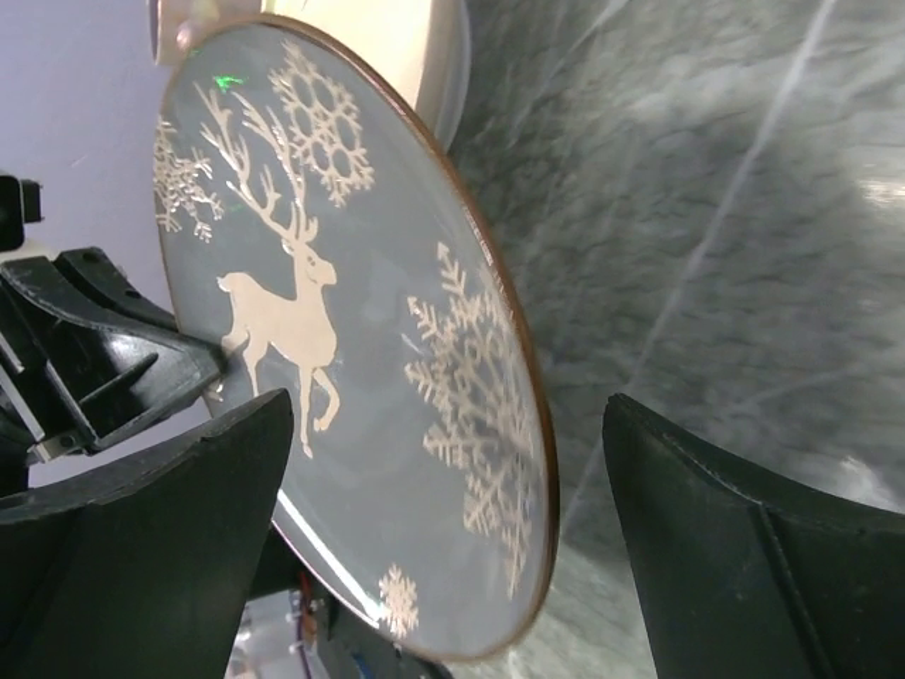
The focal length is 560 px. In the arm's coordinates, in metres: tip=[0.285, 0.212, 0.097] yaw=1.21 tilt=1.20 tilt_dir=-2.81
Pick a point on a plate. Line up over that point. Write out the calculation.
Plate: at (328, 251)
Spot straight below the gripper: (443, 405)
Offset right in the picture: about -0.036 m
Offset up in the picture: about 0.042 m
Picture right, in the arm's axes = (cos(yaw), sin(yaw)) = (cos(1.21), sin(1.21)) = (0.353, 0.936)
Picture up, in the arm's axes = (-sin(yaw), cos(yaw)) = (-0.936, 0.353)
Move = offset right * picture right + offset up * picture up = -0.036 * (0.353, 0.936) + 0.042 * (-0.936, 0.353) = (-0.052, -0.019) m
Target = tip + move = (0.285, 0.212) + (-0.052, -0.019) = (0.233, 0.193) m
Distance to move = sqrt((-0.052)^2 + (-0.019)^2) = 0.055 m
Lined up before moving (within 0.02 m)? 0.055 >= 0.02, so no
